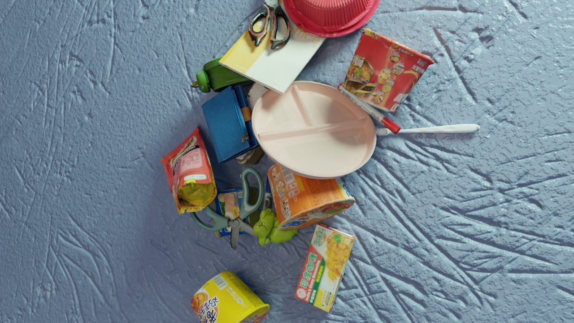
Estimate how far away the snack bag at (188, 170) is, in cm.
87.4
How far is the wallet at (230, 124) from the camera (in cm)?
82.3
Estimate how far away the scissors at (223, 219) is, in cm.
84.0
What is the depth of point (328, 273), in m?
0.799
